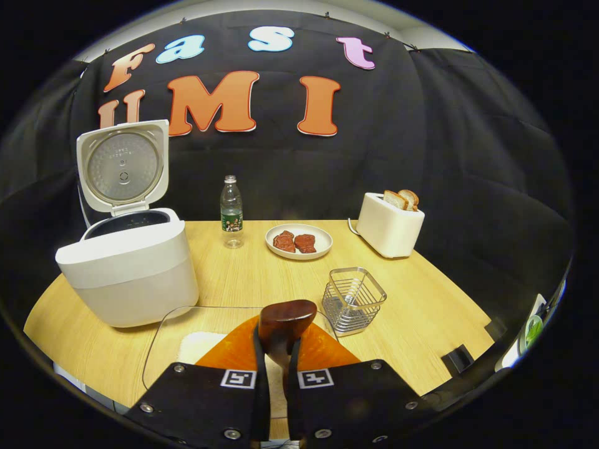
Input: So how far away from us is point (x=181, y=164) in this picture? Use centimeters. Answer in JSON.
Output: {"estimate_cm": 64.9}
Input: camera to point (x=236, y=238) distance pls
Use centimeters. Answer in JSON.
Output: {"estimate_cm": 55.5}
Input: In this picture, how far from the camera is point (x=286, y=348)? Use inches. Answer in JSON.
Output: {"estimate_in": 3.2}
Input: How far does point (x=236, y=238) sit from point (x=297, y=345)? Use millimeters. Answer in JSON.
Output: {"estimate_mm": 510}
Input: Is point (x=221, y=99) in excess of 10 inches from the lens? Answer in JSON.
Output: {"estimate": true}
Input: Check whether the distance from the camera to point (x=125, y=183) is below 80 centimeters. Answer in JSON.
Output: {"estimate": true}
